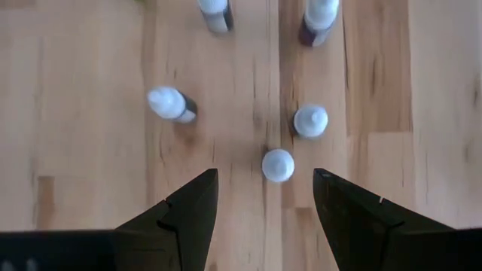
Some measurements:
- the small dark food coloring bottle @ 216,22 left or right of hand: Left.
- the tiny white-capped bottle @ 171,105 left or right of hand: Left.
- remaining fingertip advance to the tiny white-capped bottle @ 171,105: 0.03 metres.
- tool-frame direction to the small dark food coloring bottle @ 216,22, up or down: Up.
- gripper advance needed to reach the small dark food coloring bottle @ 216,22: 0.07 metres.
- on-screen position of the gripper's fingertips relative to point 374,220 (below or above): Above.
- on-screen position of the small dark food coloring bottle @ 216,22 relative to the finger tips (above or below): Above.
